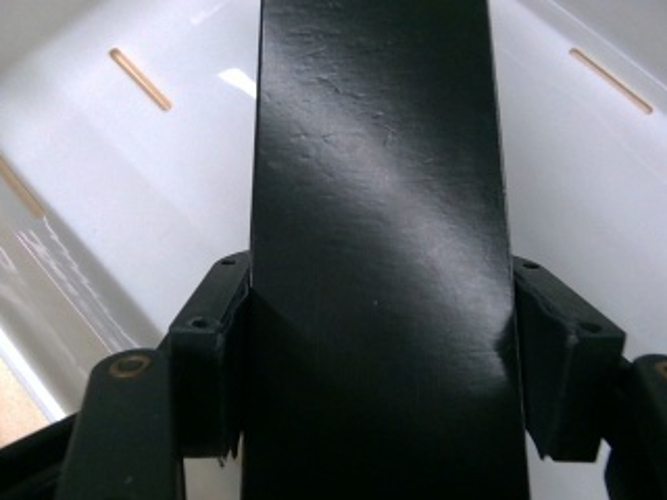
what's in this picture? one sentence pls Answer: A robot gripper is holding a glossy black box-like object over a white tray with narrow slots.
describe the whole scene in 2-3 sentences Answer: A long black object with a shiny, slightly creased surface sits between two black gripper fingers and fills the middle of the view. Behind it is a glossy white tray or bin with a few narrow slots showing a tan color. A bit of tan surface is visible at the lower left.
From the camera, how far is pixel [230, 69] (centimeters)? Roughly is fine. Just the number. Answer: 16
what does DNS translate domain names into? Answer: IP addresses
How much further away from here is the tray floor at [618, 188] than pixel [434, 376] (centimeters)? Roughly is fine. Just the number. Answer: 7
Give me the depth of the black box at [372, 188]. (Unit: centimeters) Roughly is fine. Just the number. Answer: 9
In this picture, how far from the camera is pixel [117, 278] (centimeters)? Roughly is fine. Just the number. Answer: 15
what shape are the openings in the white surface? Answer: narrow elongated slots
